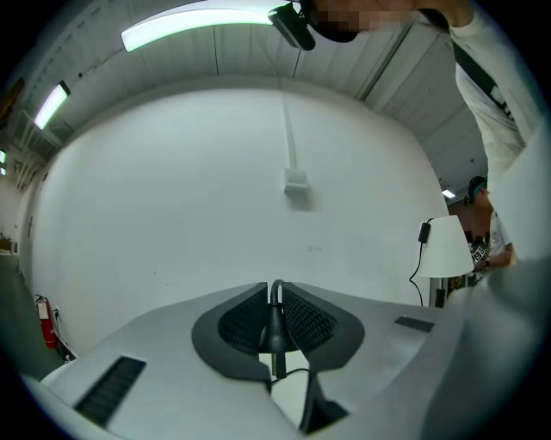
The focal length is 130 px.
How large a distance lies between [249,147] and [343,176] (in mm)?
456

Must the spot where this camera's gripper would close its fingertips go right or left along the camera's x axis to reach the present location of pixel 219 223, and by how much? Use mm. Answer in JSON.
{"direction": "left", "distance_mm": 204}

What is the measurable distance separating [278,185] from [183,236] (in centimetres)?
39.6

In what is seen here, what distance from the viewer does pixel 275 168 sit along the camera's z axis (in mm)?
514

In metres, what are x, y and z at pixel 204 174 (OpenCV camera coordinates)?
(-0.282, -0.180, 0.459)

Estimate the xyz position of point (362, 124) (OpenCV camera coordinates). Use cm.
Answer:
(68.0, -75.7, 76.5)

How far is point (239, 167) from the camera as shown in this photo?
49.0 cm

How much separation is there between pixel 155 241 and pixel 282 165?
0.58 metres

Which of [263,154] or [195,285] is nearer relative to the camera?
[195,285]

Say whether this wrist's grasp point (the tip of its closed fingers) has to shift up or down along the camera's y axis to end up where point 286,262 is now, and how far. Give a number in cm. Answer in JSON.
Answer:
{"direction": "down", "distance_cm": 9.1}

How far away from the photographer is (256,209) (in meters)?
0.46

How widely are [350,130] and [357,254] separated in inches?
31.44

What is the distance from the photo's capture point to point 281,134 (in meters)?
0.57

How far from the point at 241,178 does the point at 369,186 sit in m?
0.63

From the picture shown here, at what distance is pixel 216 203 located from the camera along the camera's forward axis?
44.0cm

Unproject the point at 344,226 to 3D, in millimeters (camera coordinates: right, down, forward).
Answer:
(285, 26, 501)

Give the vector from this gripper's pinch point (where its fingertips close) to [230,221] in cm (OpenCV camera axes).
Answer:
(-16.6, -5.0, 32.3)

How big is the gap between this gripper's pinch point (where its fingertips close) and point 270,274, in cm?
32.8

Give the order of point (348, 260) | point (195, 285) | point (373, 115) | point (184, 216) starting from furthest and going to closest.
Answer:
point (373, 115)
point (348, 260)
point (184, 216)
point (195, 285)

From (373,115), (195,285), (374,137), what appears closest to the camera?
(195,285)

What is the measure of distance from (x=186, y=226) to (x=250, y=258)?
0.25 metres

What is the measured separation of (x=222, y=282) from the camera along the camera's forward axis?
380mm

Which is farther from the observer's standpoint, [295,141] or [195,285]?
[295,141]

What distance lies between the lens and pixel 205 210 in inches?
16.81

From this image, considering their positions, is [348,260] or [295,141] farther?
[295,141]

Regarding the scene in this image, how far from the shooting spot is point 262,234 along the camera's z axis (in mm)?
440

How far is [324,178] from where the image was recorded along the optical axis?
21.39 inches
